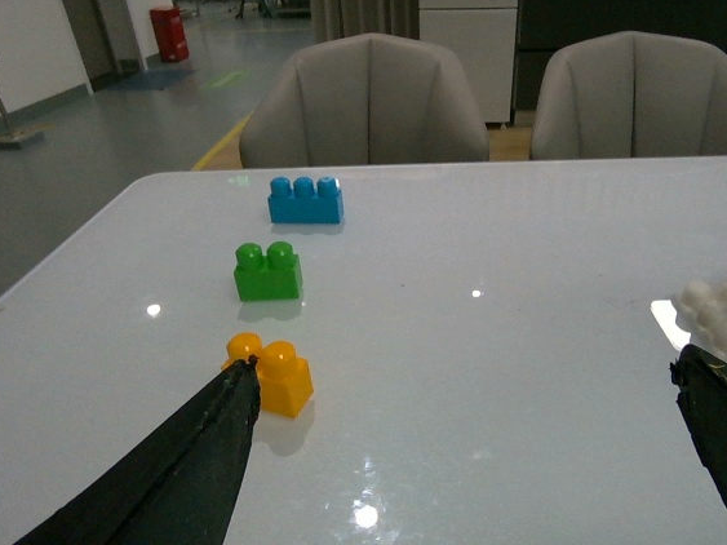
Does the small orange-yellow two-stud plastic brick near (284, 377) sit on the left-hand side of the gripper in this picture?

yep

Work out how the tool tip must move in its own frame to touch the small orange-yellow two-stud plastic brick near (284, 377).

left by 10.2 cm; down by 21.9 cm; forward by 21.5 cm

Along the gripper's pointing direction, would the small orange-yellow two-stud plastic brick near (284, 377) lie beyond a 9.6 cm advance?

yep

